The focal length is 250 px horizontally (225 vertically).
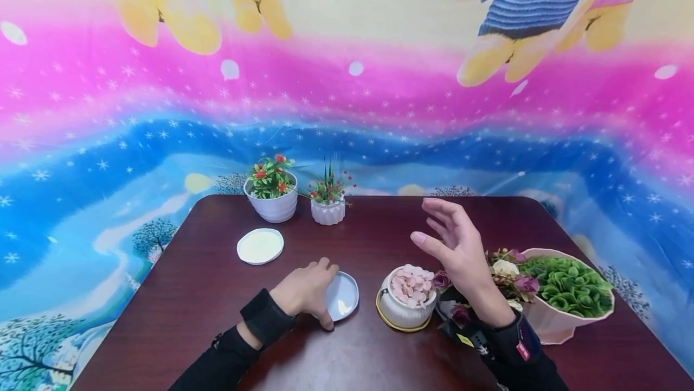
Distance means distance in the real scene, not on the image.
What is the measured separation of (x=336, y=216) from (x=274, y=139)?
264 mm

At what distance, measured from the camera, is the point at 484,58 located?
1.435ft

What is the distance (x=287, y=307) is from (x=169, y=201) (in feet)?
1.474

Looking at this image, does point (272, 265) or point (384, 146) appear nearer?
point (272, 265)

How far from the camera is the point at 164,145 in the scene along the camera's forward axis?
580 millimetres

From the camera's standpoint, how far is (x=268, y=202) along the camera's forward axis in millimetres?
595

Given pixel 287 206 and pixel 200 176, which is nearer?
pixel 287 206

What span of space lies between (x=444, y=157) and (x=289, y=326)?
565mm

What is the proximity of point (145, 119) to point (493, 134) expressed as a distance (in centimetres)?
79.4

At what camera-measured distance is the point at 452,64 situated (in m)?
0.460

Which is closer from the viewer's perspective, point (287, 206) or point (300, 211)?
point (287, 206)

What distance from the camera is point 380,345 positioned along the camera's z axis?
44.5 cm

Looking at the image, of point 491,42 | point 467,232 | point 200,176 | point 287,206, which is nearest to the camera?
point 467,232

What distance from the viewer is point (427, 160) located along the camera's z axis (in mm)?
684

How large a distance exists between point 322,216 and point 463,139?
0.421m

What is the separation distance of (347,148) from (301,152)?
123 millimetres

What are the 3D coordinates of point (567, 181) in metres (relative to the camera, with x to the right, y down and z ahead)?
(0.626, -0.044, 0.709)

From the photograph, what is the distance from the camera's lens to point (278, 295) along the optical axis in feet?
1.250

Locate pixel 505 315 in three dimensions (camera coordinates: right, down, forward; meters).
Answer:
(0.194, 0.159, 0.303)

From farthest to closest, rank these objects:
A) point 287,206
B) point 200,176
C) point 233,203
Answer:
point 233,203 > point 200,176 > point 287,206

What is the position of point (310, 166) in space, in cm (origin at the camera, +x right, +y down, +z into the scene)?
(-8.8, -9.0, 69.7)

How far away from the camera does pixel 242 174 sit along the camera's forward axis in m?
0.691

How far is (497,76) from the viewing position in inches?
18.60
